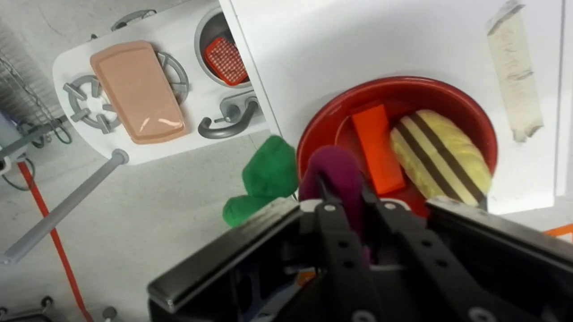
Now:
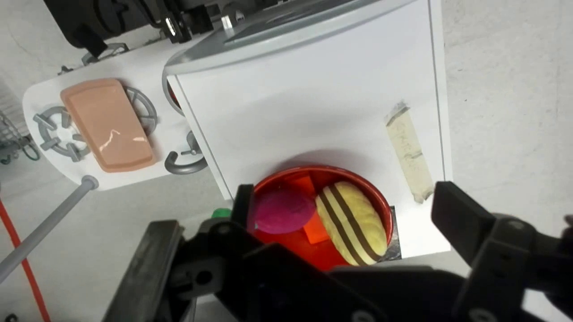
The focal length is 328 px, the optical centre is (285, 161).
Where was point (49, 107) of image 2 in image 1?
[79, 76]
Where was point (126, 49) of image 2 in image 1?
[155, 12]
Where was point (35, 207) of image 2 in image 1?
[68, 191]
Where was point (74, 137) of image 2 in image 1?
[104, 107]
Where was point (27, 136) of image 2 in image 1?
[60, 118]
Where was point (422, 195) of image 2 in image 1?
[525, 131]
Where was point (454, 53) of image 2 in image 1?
hidden
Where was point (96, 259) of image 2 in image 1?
[126, 244]
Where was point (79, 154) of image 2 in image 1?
[109, 125]
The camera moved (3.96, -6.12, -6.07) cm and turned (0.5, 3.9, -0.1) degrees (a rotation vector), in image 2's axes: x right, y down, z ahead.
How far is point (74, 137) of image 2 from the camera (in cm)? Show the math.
In image 1: (104, 107)
Lens distortion: small
With the camera's turn undone = (104, 107) rotated by (-0.5, -3.9, 0.1) degrees = (74, 107)
Parallax in y = 107 - 137 = -30 px
Pixels from centre = 107 - 161 = -54 px
Depth = (focal length * move down - pixels from centre * move ahead) / parallax = (328 * (-6.12) - (-54) * (-6.07)) / (-30) = (-2007.36 - 327.78) / (-30) = -2335.14 / (-30) = 77.8 cm
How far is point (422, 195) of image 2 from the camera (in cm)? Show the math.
In image 1: (525, 131)
Lens distortion: small
With the camera's turn undone = (525, 131) rotated by (-0.5, -3.9, 0.1) degrees = (492, 136)
Parallax in x = 492 - 422 = 70 px
Pixels from centre = 492 - 285 = 207 px
Depth = (focal length * move right - pixels from centre * move ahead) / parallax = (328 * 3.96 - 207 * (-6.07)) / 70 = (1298.88 - (-1256.49)) / 70 = 2555.37 / 70 = 36.5 cm
